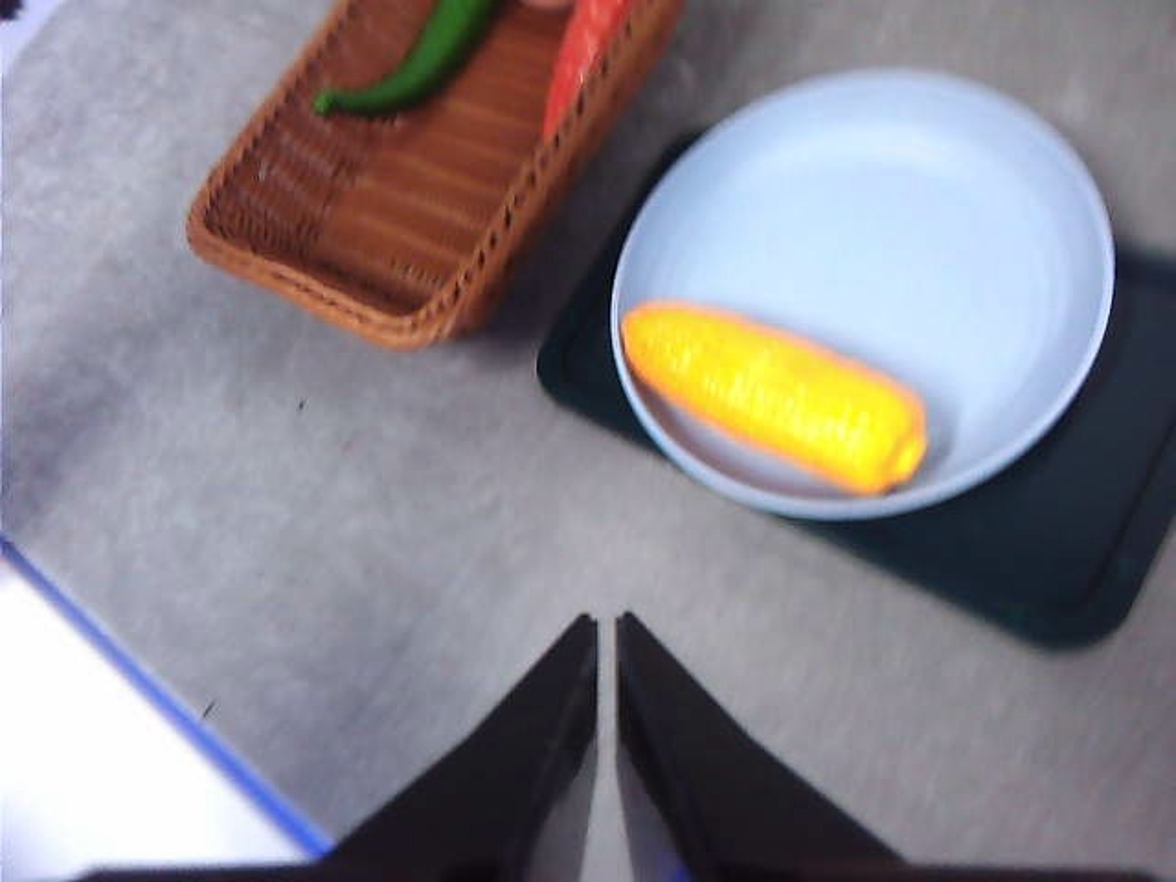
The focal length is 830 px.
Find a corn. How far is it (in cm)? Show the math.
Pixel: (791, 395)
Endpoints: (624, 316), (921, 459)
Apparent size = sqrt((921 - 624)^2 + (459 - 316)^2) = 330 px
Real size ≈ 13.7 cm
Depth = focal length * real size / apparent size = 830 * 13.7 / 330 = 34.5 cm
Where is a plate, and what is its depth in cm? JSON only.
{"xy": [904, 219], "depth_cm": 37.4}
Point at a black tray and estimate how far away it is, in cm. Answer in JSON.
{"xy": [1048, 550], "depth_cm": 30.7}
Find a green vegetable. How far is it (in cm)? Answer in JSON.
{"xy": [454, 28], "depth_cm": 47.6}
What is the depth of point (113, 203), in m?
0.57
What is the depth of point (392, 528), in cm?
40.3
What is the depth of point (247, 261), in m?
0.42
